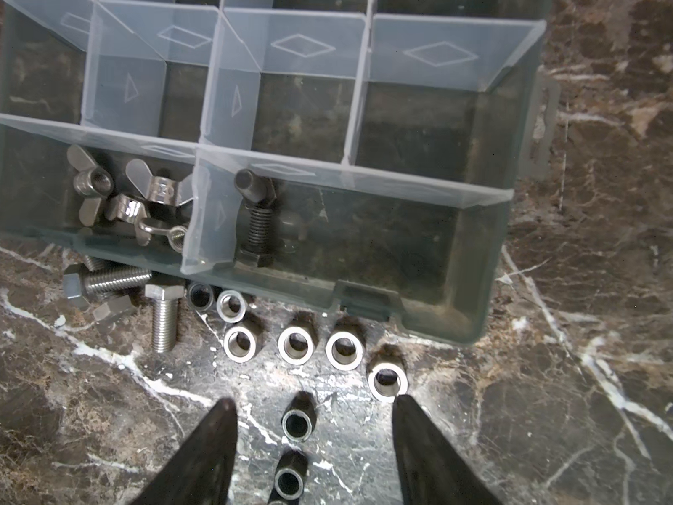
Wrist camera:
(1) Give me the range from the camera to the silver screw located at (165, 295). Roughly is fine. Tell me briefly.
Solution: 19 centimetres from the camera.
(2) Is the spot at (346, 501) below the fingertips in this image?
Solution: Yes.
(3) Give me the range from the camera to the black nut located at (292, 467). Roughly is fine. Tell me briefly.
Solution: 19 centimetres from the camera.
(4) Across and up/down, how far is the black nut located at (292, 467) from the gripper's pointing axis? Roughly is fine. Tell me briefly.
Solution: Move 1 centimetre left and 12 centimetres down.
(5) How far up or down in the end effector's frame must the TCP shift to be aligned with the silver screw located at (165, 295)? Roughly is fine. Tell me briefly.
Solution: Move 2 centimetres down.
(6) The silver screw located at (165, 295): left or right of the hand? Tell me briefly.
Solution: Should be left.
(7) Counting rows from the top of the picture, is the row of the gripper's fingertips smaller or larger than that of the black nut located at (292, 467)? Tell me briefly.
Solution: The row number is smaller for the gripper's fingertips.
